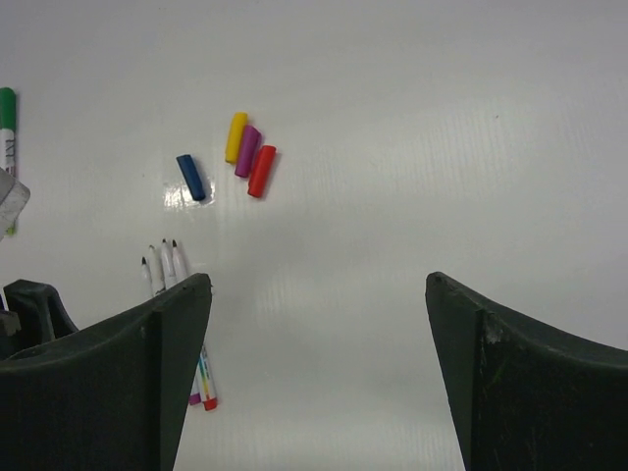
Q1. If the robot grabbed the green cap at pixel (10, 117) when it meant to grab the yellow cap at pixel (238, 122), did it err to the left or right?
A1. Left

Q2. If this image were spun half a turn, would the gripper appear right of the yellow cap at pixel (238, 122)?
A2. No

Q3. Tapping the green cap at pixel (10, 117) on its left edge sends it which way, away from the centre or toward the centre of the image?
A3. Toward the centre

